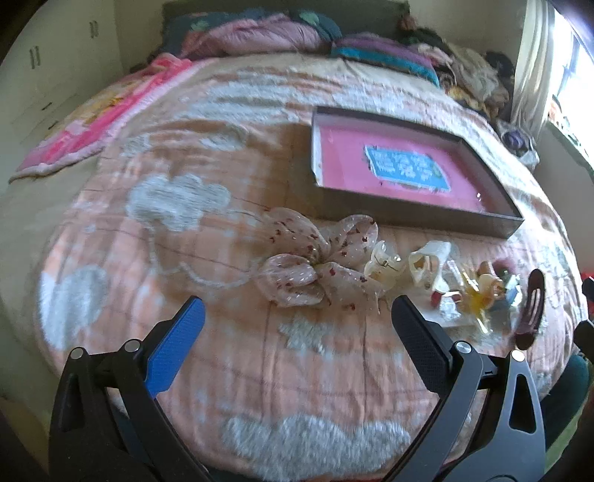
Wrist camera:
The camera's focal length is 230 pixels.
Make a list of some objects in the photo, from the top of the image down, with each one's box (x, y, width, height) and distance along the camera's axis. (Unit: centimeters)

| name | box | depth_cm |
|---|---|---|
| pink cardboard box | [304, 107, 219, 131] | 28.0 |
| blue paper card | [365, 146, 85, 46] | 28.8 |
| sheer ribbon bow | [255, 208, 129, 103] | 16.4 |

